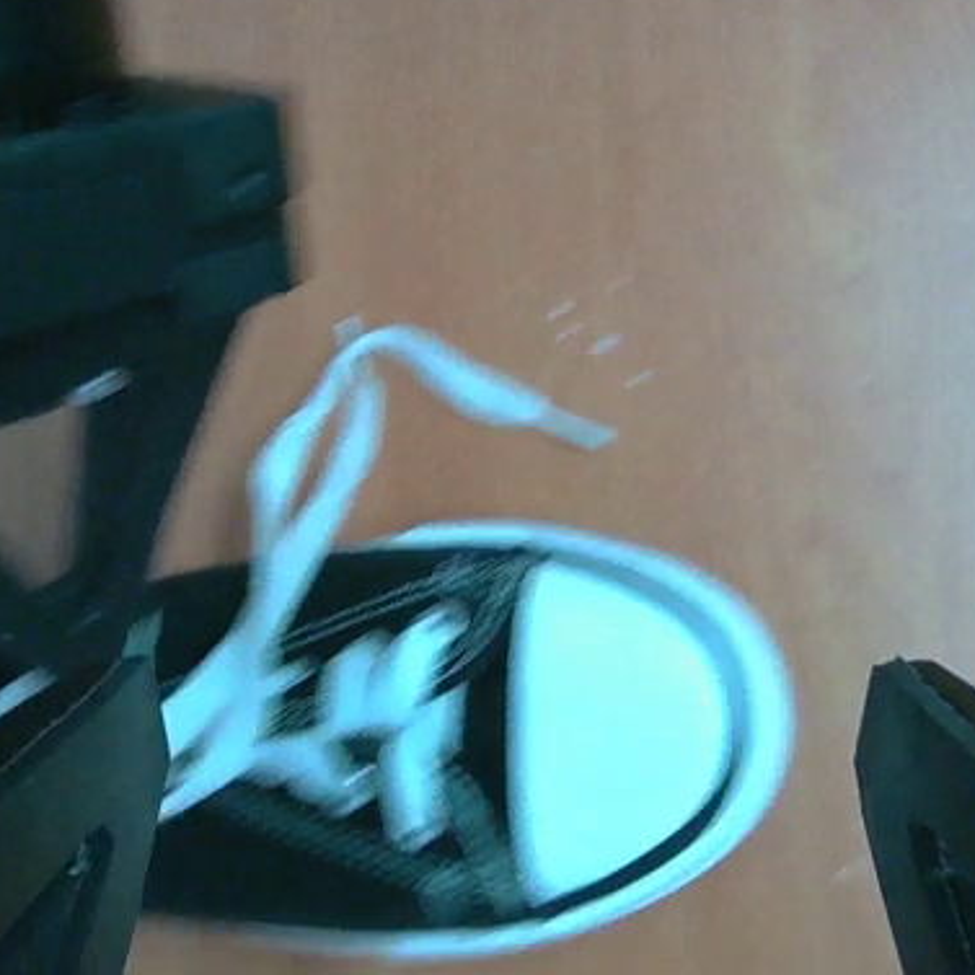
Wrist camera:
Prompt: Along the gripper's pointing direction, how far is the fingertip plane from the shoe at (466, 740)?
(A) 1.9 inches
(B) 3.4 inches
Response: B

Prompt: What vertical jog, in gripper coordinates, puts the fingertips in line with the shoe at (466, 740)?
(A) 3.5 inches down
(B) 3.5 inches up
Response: A

